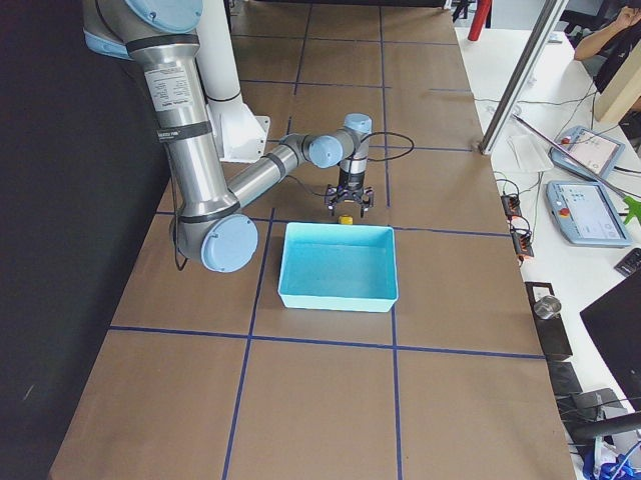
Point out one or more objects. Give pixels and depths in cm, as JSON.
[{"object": "metal reacher grabber tool", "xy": [631, 205], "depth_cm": 133.3}, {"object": "aluminium frame post", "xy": [549, 16], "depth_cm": 102.1}, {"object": "small metal cup", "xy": [546, 307], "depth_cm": 108.2}, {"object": "white folded cloth", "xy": [525, 152], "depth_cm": 158.9}, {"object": "black power strip", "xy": [523, 248], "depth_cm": 127.7}, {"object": "red cylinder object", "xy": [480, 15], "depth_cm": 201.9}]
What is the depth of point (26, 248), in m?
0.82
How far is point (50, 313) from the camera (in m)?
0.93
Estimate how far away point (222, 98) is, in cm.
127.3
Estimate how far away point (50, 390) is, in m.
0.96
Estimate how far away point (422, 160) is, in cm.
142.1
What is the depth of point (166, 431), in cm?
89.2
